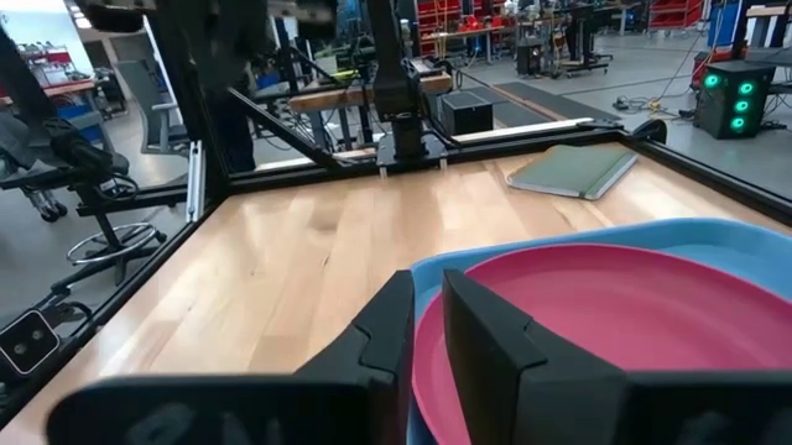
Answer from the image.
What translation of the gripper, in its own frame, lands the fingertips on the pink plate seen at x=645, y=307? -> 19.0 cm to the right, then 12.0 cm down, then 18.1 cm forward
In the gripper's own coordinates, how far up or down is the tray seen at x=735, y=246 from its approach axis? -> 9.8 cm down
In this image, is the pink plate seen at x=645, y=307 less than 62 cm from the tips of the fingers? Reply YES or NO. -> YES
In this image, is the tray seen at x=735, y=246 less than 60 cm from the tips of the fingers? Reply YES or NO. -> YES
